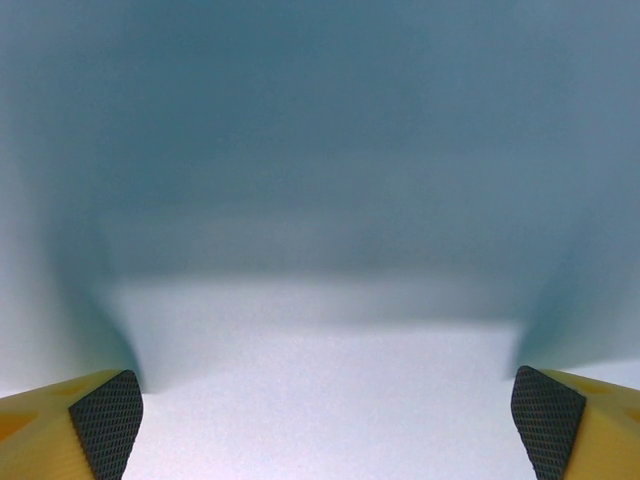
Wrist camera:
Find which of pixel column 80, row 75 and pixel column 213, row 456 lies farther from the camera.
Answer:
Pixel column 213, row 456.
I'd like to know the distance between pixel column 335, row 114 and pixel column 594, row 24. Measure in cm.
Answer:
Approximately 4.8cm.
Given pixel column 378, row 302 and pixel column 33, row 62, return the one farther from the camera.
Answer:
Pixel column 378, row 302.
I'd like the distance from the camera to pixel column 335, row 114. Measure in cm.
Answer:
Approximately 7.4cm.
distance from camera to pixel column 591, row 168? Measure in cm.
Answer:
Approximately 7.9cm.
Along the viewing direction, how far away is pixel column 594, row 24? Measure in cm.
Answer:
Approximately 6.9cm.
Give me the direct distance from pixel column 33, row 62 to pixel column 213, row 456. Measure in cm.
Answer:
Approximately 10.1cm.
